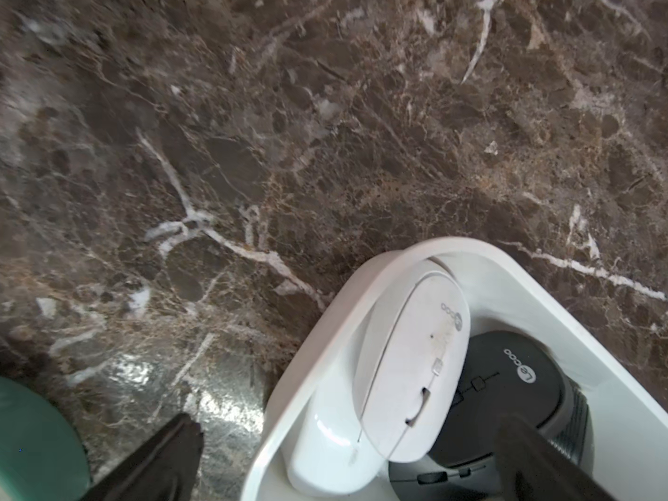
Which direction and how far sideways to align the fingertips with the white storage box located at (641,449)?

17.6 centimetres right

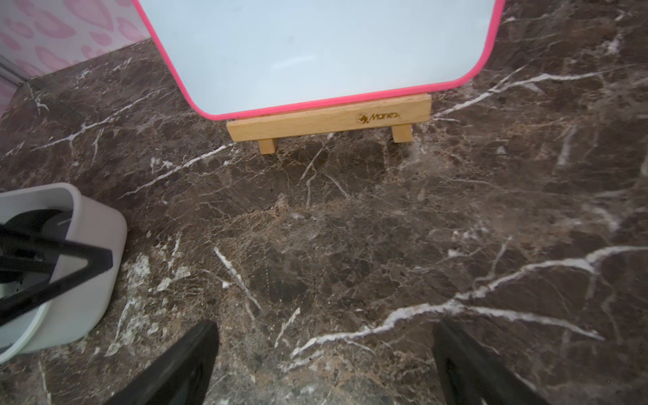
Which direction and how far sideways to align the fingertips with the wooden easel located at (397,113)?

6.3 centimetres right

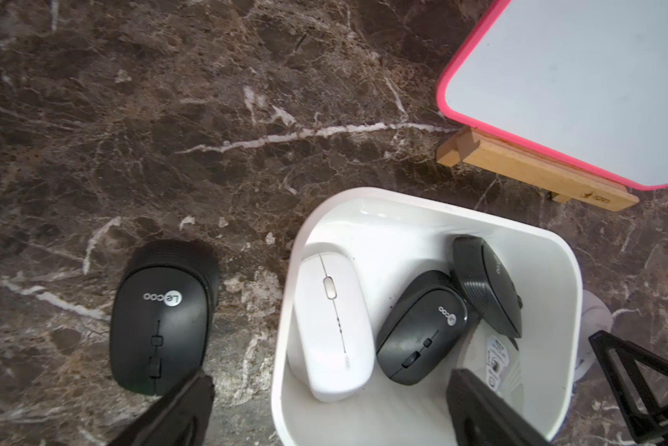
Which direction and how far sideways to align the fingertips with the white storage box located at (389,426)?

4.5 centimetres right

